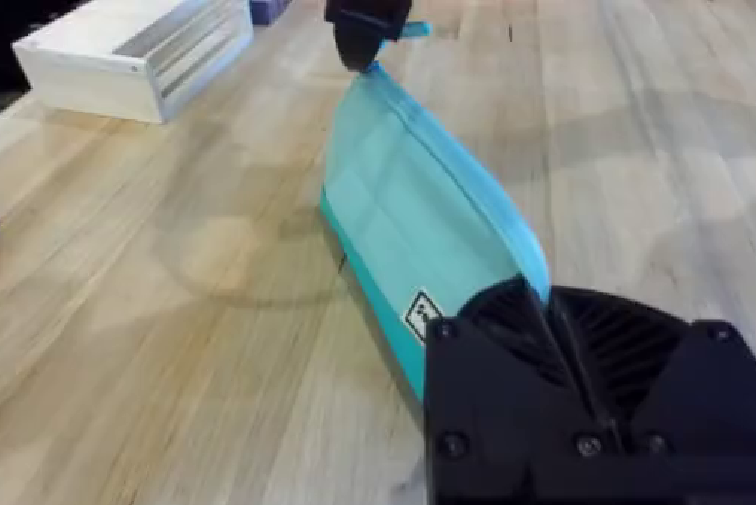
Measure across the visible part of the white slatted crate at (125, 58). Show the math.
True span ≈ 18.9 cm
Edge pixels: (20, 61), (231, 61)
Span in pixels = 231 - 20 = 211 px
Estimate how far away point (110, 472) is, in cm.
23.7
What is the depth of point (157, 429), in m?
0.254
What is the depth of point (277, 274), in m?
0.339
